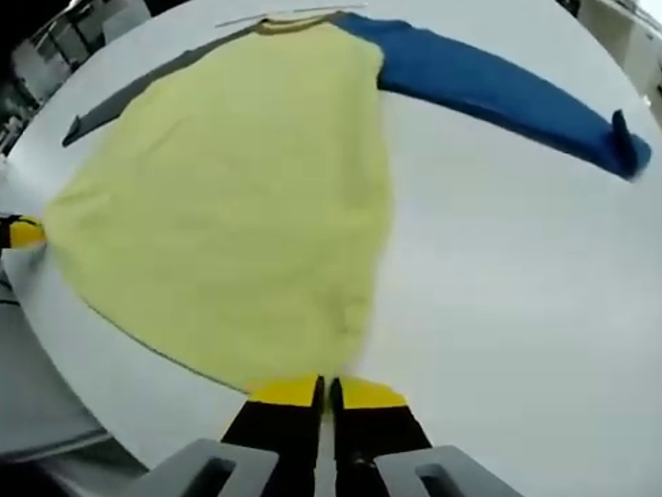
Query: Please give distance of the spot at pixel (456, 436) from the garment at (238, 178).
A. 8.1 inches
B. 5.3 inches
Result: A
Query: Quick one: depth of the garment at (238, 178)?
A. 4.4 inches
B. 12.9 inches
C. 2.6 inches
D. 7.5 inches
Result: D
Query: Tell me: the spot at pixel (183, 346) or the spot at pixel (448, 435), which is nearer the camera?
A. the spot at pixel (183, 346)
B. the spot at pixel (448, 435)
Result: B
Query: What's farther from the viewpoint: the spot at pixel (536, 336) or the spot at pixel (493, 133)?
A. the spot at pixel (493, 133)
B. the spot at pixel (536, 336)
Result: A
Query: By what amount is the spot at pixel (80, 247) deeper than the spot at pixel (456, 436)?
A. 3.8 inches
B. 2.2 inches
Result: A
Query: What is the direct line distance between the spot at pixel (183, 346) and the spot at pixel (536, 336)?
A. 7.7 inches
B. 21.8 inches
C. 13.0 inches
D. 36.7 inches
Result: A
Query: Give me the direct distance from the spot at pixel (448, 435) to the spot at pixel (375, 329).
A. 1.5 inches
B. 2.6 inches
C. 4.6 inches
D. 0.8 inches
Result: B
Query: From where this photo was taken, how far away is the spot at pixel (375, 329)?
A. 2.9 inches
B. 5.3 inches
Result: B
